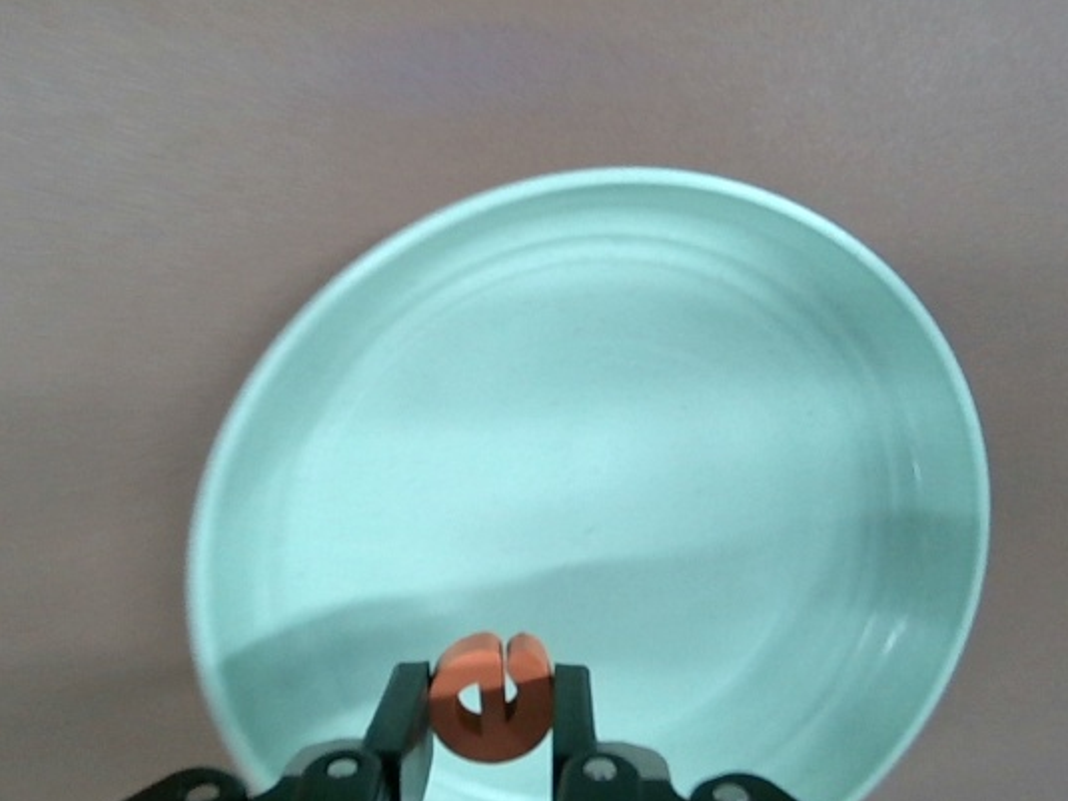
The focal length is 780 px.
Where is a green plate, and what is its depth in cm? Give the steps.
Pixel: (631, 418)
Opposite edges: (209, 462), (986, 508)
Apparent size = √((986 - 209)² + (508 - 462)²) = 778 px
Physical size ≈ 19.0 cm
Depth = focal length · physical size / apparent size = 780 · 19.0 / 778 = 19.0 cm
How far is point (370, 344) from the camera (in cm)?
18.0
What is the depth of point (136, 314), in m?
0.18
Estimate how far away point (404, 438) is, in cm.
19.1
